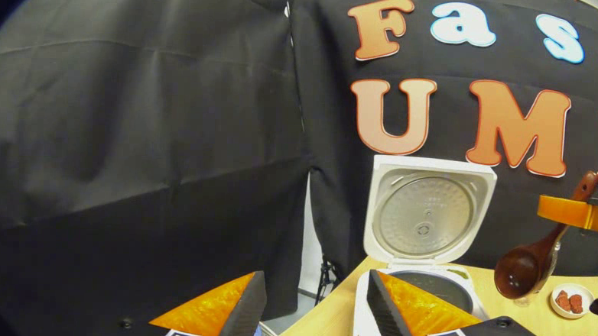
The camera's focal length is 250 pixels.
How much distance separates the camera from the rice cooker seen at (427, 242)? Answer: about 44.2 cm
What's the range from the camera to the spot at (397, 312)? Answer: about 8.7 cm
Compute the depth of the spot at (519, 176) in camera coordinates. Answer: about 54.2 cm
